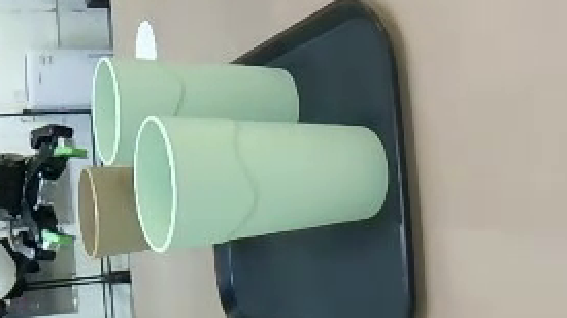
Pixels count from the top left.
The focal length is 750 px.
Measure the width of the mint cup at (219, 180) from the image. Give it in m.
0.071 meters
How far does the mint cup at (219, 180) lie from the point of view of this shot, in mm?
445 millimeters
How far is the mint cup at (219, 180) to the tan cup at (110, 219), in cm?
23.8 centimeters
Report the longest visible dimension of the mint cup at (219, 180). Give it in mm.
173 millimeters
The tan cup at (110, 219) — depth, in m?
0.667 meters
